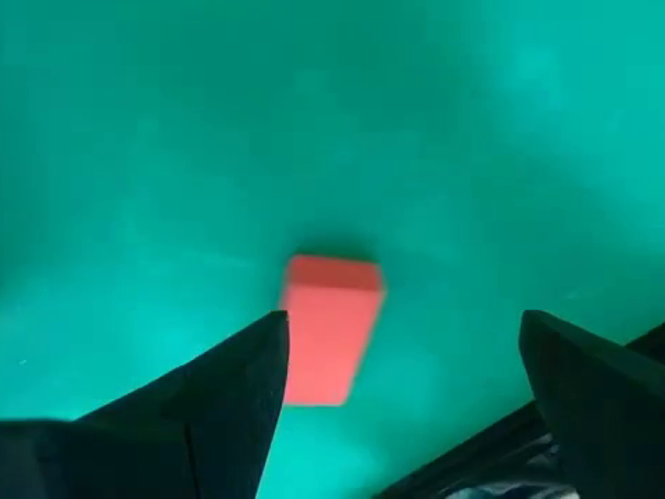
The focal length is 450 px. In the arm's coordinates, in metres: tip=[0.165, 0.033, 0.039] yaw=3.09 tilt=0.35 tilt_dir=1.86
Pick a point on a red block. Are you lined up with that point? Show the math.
Red block: at (333, 298)
Where the gripper would land: (380, 229)
Gap right in the picture ~ -0.016 m
Gap up in the picture ~ -0.015 m
Picture right, in the arm's axes = (cos(yaw), sin(yaw)) = (cos(3.09), sin(3.09)) = (-0.999, 0.052)
Picture up, in the arm's axes = (-sin(yaw), cos(yaw)) = (-0.052, -0.999)
Move = gap right * picture right + gap up * picture up = -0.016 * (-0.999, 0.052) + (-0.015) * (-0.052, -0.999) = (0.017, 0.014) m
Target = tip + move = (0.165, 0.033) + (0.017, 0.014) = (0.182, 0.047) m
Distance to move = sqrt(0.017**2 + 0.014**2) = 0.022 m
Lined up (within 0.02 m)? 0.022 >= 0.02, so no
